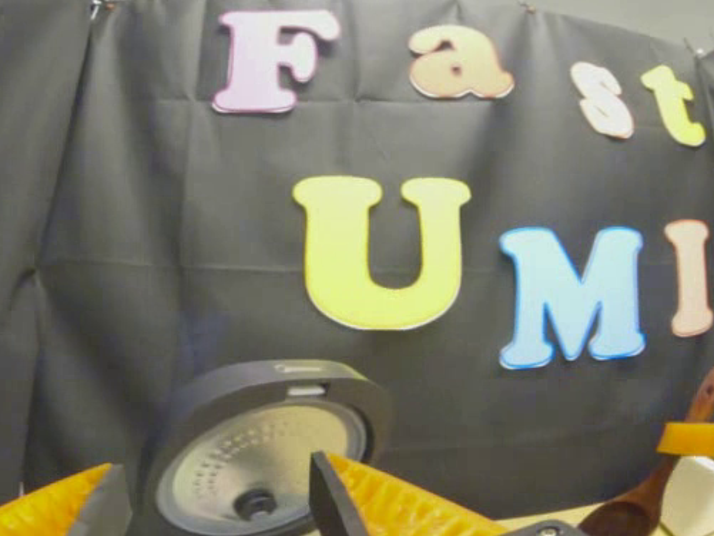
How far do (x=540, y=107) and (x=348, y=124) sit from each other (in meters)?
0.511

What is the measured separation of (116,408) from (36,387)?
7.74 inches

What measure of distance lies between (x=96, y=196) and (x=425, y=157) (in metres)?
0.738

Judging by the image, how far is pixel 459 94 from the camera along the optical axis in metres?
1.015

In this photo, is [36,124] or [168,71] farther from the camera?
[168,71]

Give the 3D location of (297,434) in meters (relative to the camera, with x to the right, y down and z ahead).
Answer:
(-0.047, 0.176, 0.399)

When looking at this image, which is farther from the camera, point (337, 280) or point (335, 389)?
point (337, 280)

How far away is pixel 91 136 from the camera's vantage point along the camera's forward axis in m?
0.900

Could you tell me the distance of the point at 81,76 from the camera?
937mm

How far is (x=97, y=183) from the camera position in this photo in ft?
2.867

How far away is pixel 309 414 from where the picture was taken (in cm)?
39.6

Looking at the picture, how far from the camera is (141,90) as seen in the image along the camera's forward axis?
3.129 ft

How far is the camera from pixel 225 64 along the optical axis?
99.1 centimetres

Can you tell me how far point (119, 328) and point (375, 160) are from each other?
67.1 centimetres

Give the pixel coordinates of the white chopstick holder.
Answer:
[709,496]

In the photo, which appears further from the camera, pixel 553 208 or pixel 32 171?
pixel 553 208

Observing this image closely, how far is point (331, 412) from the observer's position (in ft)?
1.338

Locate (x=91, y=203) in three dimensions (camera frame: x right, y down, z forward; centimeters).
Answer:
(-57.4, -16.0, 86.1)
